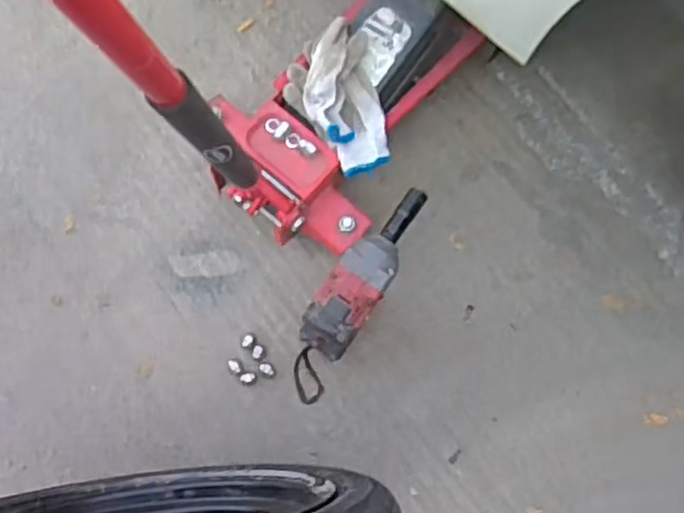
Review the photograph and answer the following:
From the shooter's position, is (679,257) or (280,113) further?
(679,257)

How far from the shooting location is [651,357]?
1155 millimetres

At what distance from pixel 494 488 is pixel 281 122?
2.132ft

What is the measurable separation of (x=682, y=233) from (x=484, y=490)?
0.55m

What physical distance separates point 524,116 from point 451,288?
1.111 feet

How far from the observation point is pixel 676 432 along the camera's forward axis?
1144 millimetres

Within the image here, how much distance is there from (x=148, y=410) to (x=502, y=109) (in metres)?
0.78

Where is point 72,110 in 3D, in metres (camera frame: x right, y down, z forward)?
(-0.465, -0.250, 1.187)

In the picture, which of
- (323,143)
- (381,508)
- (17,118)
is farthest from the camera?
(17,118)

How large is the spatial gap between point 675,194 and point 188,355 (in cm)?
86.6

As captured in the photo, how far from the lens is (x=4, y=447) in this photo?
3.469ft

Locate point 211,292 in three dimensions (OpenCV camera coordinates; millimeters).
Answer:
(-212, 59, 1127)

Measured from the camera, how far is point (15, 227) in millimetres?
1135

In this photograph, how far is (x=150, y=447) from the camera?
1069 mm

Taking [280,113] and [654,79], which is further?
[654,79]

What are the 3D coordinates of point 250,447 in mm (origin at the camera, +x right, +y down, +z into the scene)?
(-143, 295, 1074)

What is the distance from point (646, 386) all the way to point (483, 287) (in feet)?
0.99

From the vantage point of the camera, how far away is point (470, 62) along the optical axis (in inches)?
49.88

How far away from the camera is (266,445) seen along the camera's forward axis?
1074mm

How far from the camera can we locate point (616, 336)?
1.15 meters

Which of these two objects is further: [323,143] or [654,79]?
[654,79]

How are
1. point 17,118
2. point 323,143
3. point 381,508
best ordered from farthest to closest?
point 17,118 > point 323,143 > point 381,508

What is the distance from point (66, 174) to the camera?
115.9cm
